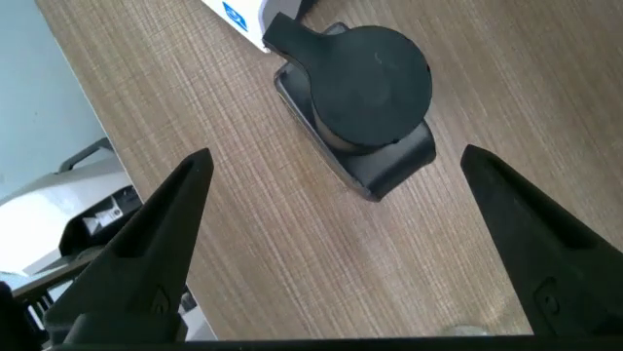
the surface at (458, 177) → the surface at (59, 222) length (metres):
0.877
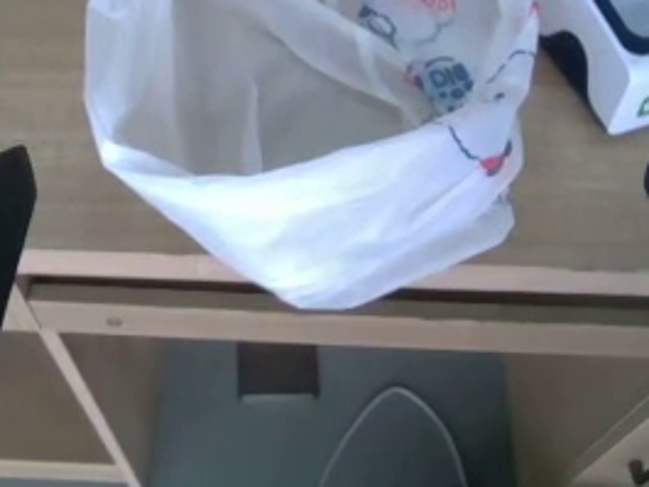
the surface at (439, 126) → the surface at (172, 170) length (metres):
0.128
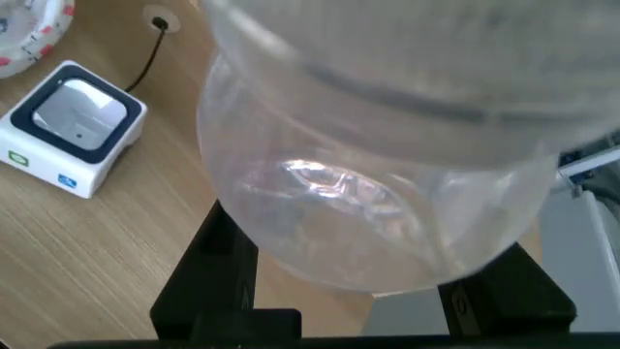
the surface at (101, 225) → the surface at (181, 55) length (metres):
0.303
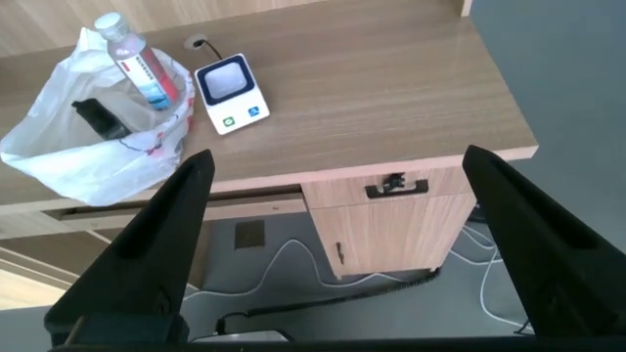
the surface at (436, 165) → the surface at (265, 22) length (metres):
0.527
